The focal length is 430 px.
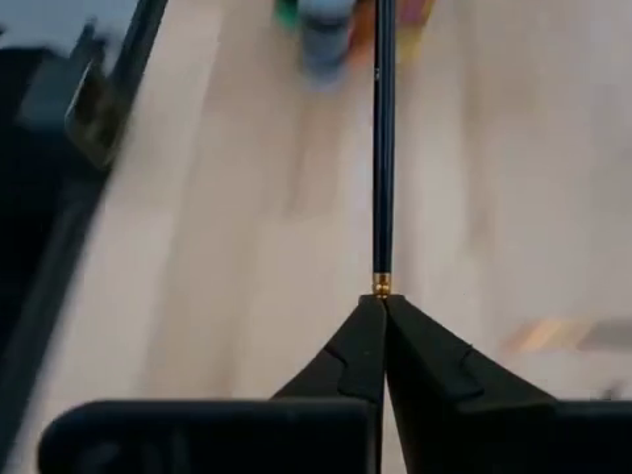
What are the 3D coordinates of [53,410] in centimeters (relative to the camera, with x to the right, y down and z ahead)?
(-12.8, 8.5, 21.4)

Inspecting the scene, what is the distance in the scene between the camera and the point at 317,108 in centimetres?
29.7

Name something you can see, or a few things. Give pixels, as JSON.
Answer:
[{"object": "brush", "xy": [379, 146]}]

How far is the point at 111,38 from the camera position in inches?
12.45

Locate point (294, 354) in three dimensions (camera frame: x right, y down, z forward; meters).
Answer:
(-0.011, 0.063, 0.229)

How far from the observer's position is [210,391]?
0.220 m

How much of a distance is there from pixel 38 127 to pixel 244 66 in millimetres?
137

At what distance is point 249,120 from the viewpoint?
11.44 inches

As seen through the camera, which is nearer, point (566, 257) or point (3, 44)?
point (566, 257)

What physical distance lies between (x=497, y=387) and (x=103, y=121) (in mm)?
263

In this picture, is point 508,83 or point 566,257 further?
point 508,83

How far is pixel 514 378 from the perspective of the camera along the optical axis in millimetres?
63

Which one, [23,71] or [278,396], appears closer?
[278,396]

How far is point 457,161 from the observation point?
0.284 meters

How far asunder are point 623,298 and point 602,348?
3.7cm

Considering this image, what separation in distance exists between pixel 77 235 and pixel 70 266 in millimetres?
19

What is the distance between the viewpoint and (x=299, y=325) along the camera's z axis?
0.235 meters

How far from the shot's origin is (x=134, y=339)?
0.230 m
